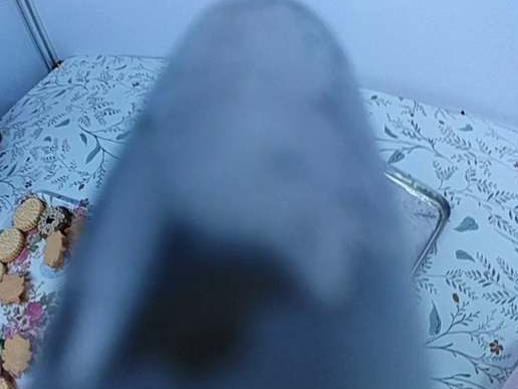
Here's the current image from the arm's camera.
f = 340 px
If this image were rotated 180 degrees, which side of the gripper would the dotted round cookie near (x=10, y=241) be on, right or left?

right

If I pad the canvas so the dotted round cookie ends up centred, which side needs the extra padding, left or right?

left

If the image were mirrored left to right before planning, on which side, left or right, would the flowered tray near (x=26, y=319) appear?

right

